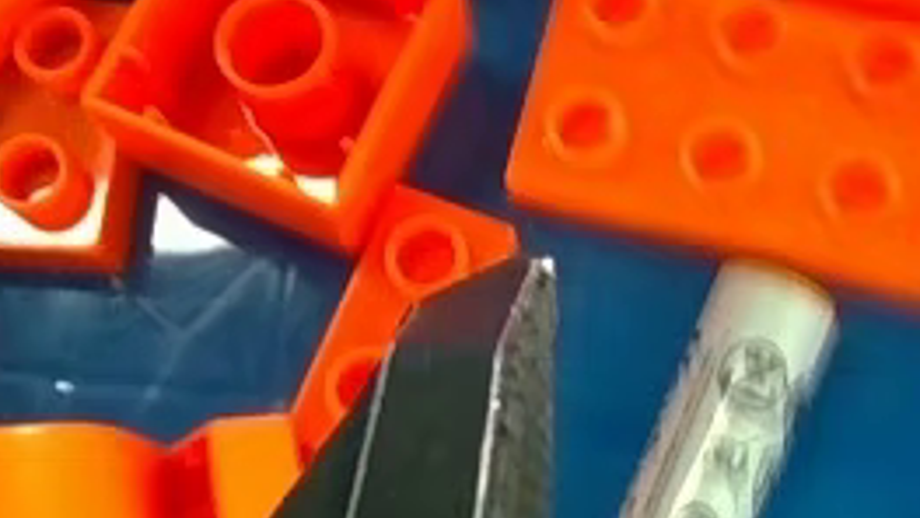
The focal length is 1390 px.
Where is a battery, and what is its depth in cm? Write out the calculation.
Location: (753, 362)
Opposite edges: (641, 467), (758, 515)
Span in the image = sqrt((758 - 641)^2 + (515 - 467)^2) = 126 px
Actual span ≈ 1.3 cm
Depth = focal length * actual span / span in the image = 1390 * 1.3 / 126 = 14.3 cm
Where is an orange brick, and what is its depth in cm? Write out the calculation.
Location: (715, 117)
Opposite edges: (773, 261), (829, 12)
Span in the image = sqrt((829 - 773)^2 + (261 - 12)^2) = 255 px
Actual span ≈ 3.0 cm
Depth = focal length * actual span / span in the image = 1390 * 3.0 / 255 = 16.4 cm
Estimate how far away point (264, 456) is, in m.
0.141
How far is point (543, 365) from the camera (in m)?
0.095
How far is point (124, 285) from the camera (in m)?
0.160
